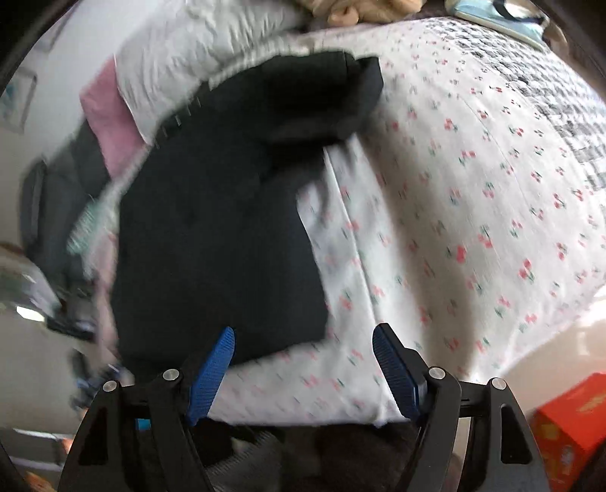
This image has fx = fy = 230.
[request] Looking at this photo, what's the depth of pixel (147, 111) (inches)?
[reply] 24.9 inches.
[request] Distance from pixel (372, 212) to pixel (147, 111) (inches)?
[reply] 38.0 inches.
[request] Which is at less depth: pixel (387, 144) or pixel (137, 139)?
[reply] Pixel (387, 144).
[request] How far from the camera would you say pixel (372, 212) is (inches)?
[reply] 9.5 inches.
[request] What depth does the camera see pixel (210, 351) at (inches)?
[reply] 3.4 inches.
